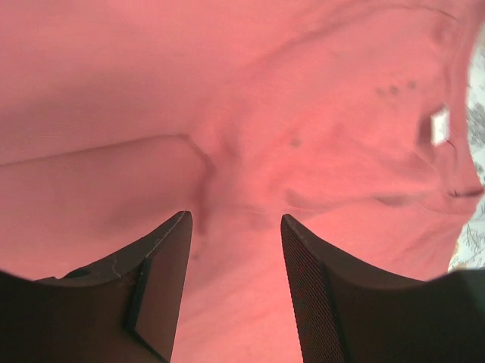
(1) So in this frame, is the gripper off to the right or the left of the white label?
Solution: Left
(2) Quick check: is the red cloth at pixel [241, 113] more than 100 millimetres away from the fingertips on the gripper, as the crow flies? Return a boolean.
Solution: False
